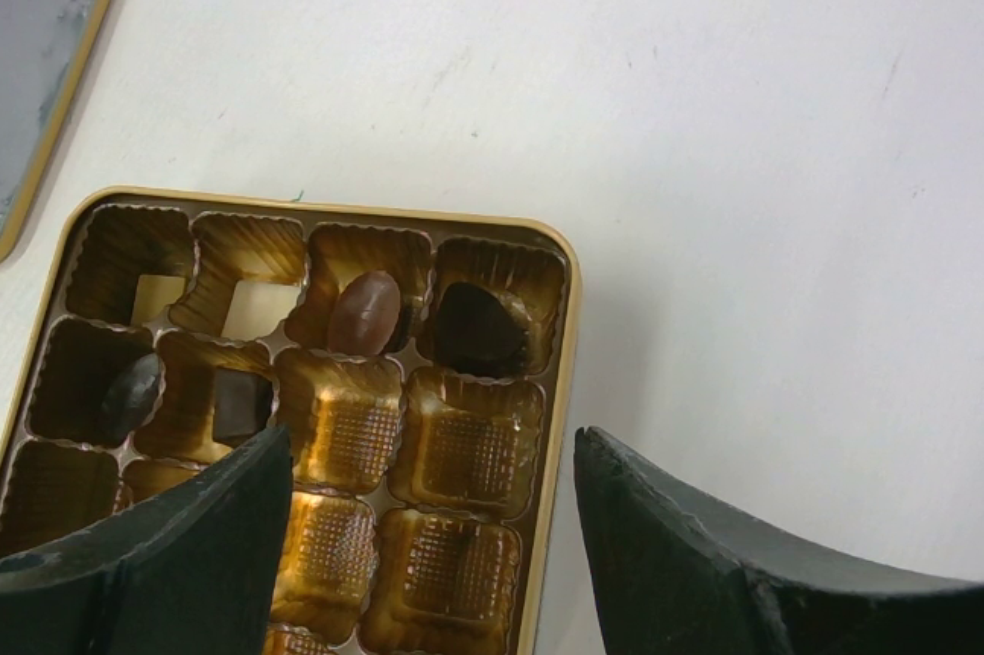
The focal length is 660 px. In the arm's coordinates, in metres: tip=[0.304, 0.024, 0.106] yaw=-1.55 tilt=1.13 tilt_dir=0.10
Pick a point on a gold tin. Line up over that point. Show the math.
Gold tin: at (425, 442)
Spot straight below the gripper: (473, 470)
Gap right in the picture: about -0.017 m
Gap up in the picture: about 0.010 m
Picture right, in the arm's axes = (cos(yaw), sin(yaw)) = (cos(-1.55), sin(-1.55)) = (0.021, -1.000)
Picture up, in the arm's axes = (-sin(yaw), cos(yaw)) = (1.000, 0.021)
Move = gap right * picture right + gap up * picture up = -0.017 * (0.021, -1.000) + 0.010 * (1.000, 0.021) = (0.010, 0.017) m
Goal = tip + move = (0.304, 0.024) + (0.010, 0.017) = (0.314, 0.041) m
Distance to move = sqrt(0.010^2 + 0.017^2) = 0.01972 m
Lined up already (within 0.02 m)? 0.01972 < 0.02, so yes
